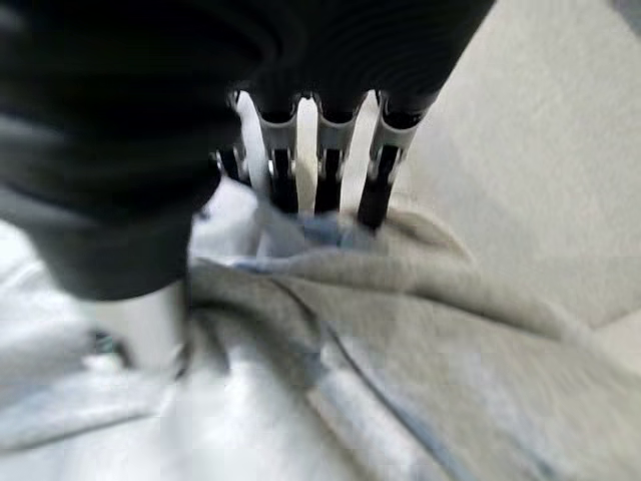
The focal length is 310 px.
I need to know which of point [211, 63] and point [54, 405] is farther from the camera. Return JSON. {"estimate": "point [54, 405]"}
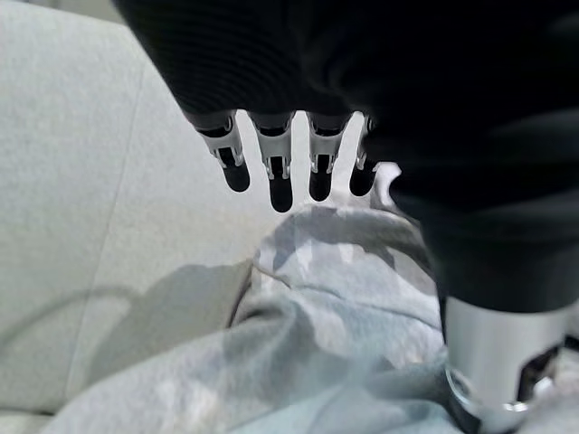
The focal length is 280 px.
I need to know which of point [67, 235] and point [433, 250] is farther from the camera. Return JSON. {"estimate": "point [67, 235]"}
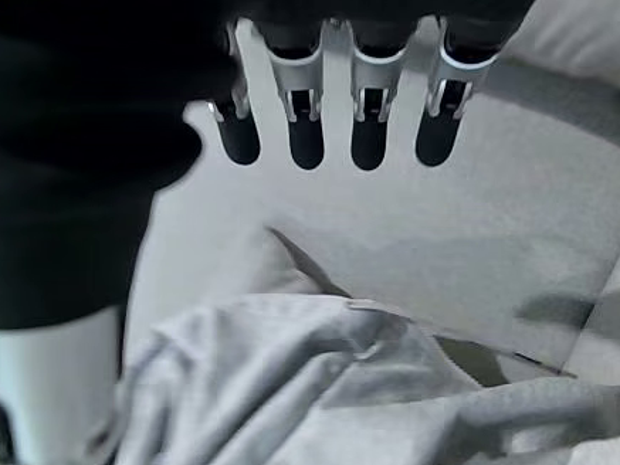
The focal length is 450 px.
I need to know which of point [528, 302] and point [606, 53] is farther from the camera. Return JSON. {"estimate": "point [528, 302]"}
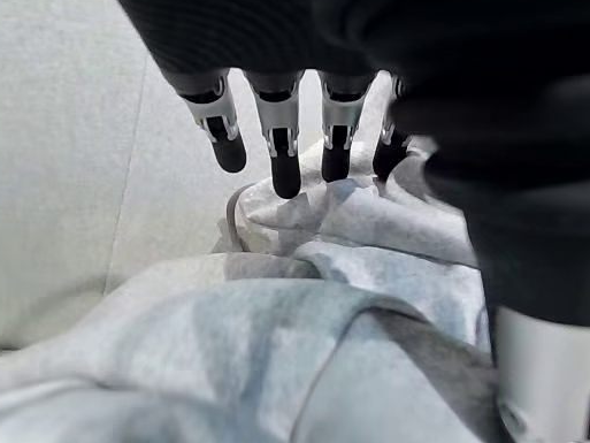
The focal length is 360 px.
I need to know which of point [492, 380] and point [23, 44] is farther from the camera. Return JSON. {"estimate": "point [23, 44]"}
